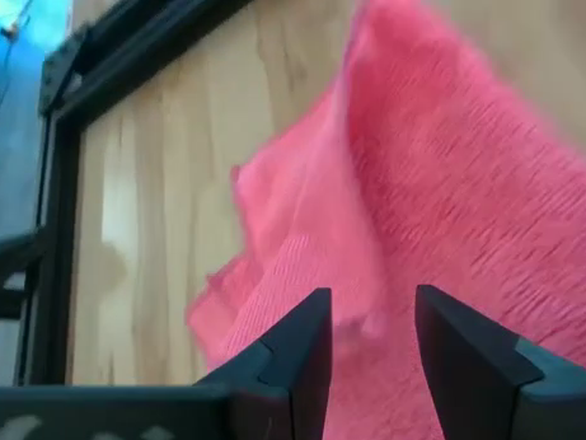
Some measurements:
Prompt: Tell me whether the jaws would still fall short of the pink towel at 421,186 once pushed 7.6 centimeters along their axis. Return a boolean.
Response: False

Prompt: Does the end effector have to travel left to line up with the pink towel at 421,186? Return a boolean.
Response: False

